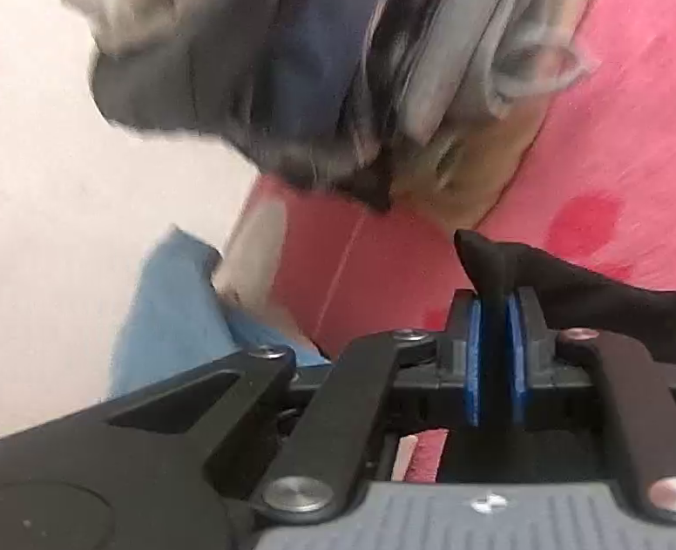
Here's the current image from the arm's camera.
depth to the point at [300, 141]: 0.333 m
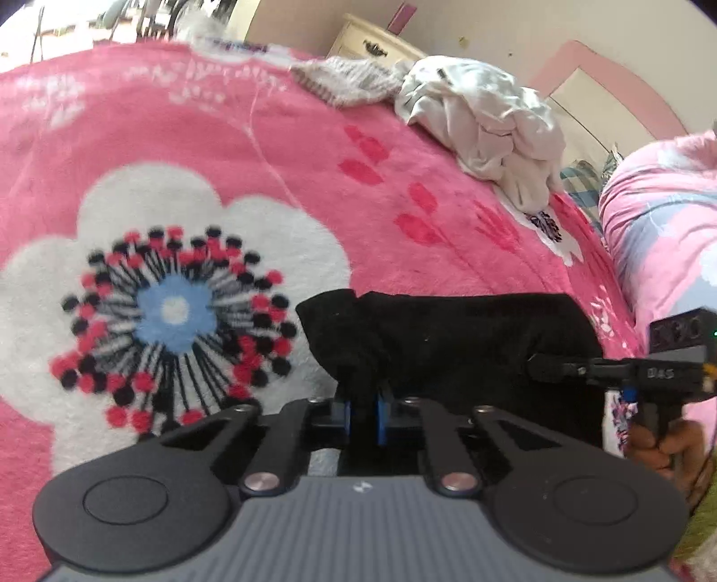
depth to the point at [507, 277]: 0.346 m
